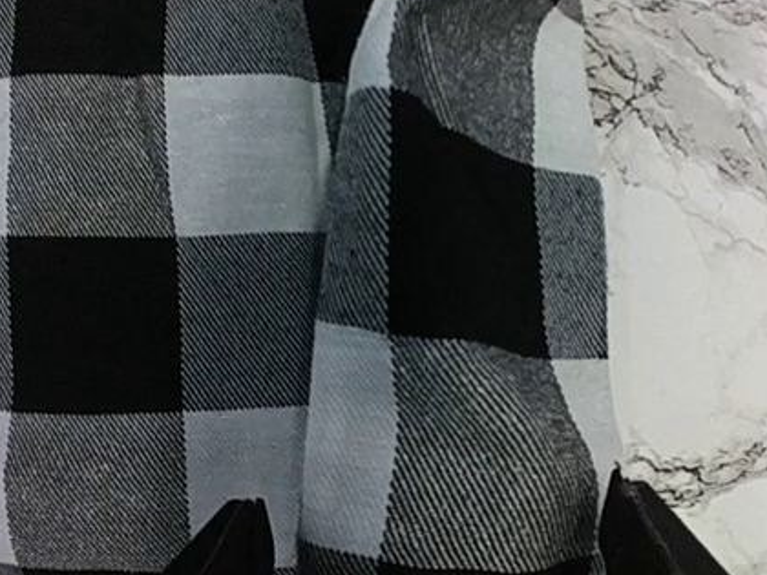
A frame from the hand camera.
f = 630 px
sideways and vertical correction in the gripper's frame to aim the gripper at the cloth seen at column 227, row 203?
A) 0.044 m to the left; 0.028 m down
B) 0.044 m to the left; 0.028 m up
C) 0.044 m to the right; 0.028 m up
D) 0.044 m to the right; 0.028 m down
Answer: B
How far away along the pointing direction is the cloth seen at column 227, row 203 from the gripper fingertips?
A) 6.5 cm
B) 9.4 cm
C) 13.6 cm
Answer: A
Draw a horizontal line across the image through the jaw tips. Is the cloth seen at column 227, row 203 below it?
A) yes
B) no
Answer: B
